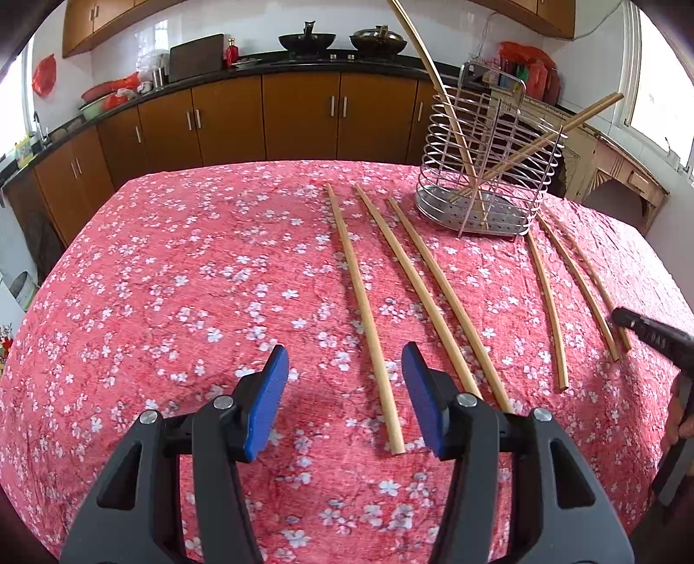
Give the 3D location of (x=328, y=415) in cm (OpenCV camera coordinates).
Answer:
(-0.9, 6.7, 12.3)

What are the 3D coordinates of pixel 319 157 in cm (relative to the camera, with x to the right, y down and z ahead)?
(-13.7, -63.5, 125.6)

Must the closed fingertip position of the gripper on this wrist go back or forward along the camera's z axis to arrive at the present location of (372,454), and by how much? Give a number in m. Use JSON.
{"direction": "back", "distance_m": 0.021}

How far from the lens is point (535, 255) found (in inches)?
8.70

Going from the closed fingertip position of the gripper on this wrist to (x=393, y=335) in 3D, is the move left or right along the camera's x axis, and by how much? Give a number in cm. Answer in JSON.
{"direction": "right", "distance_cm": 2.9}

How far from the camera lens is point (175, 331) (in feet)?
0.48

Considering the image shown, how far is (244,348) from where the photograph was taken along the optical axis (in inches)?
5.71

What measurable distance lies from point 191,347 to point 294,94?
1.25m

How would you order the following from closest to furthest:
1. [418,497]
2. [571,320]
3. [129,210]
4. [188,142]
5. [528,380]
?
[418,497] → [528,380] → [571,320] → [129,210] → [188,142]

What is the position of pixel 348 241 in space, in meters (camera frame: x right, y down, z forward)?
(0.001, -0.032, 0.209)

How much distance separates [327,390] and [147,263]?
0.19 meters

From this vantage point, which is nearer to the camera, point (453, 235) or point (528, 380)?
point (528, 380)

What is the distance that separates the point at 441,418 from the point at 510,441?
2.6cm

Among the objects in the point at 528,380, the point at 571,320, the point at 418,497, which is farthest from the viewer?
the point at 571,320

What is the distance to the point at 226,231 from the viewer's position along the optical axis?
22.0 cm

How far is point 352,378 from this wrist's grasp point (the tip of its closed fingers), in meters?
0.02

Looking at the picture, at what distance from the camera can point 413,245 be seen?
21.9 centimetres

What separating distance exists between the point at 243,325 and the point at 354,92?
124.1 centimetres

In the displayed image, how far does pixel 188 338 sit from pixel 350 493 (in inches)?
5.06

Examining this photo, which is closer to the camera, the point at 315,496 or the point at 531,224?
the point at 315,496

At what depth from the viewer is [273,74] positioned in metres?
0.91

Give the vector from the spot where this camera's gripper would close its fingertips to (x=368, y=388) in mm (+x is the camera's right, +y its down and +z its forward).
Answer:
(12, 22, 4)

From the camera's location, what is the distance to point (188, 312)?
15.8cm

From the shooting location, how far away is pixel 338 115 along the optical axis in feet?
3.58

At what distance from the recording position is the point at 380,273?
0.635 ft

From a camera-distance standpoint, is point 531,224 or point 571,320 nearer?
point 571,320

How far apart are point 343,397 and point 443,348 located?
68mm
